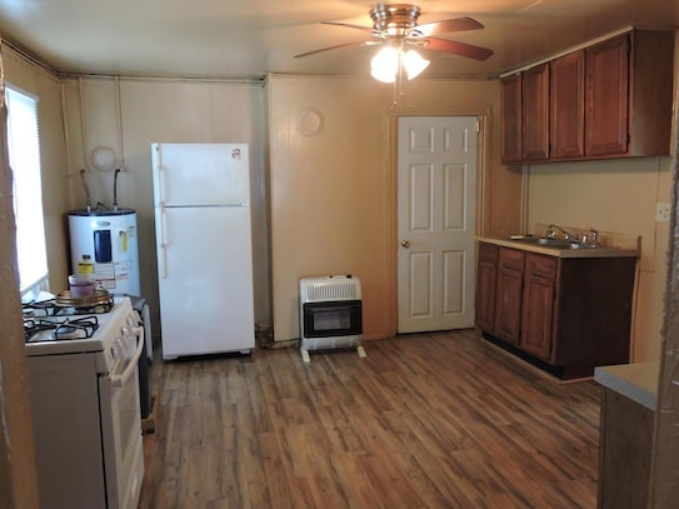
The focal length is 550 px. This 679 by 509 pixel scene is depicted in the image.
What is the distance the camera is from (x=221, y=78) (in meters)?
4.79

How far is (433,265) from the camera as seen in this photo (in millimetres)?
5162

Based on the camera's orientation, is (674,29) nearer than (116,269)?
Yes

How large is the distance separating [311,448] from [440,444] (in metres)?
0.72

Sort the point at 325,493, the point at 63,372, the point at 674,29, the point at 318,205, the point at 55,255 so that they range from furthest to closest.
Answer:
the point at 318,205 > the point at 55,255 > the point at 674,29 > the point at 325,493 > the point at 63,372

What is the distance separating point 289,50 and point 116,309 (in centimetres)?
226

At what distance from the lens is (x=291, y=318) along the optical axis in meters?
4.89

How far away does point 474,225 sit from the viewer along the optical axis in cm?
519

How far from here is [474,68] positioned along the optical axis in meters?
4.54

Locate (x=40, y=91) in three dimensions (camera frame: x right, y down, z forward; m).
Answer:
(-2.14, -1.17, 3.98)

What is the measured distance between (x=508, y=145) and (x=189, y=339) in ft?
10.5

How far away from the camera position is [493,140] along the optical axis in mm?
5110

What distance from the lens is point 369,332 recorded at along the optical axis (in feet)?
16.6

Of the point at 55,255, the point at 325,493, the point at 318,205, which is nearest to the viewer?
the point at 325,493

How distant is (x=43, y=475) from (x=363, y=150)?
362cm

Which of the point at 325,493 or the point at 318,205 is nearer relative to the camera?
the point at 325,493

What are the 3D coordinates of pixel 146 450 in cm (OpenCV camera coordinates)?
(-105, 107, 302)

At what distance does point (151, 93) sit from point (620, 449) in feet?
14.6

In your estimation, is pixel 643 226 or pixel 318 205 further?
pixel 318 205

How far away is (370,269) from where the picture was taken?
502 centimetres

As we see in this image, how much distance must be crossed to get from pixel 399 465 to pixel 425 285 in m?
2.50

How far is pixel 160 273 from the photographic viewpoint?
14.2ft

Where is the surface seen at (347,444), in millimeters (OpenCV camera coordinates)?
(42, 1063, 3083)
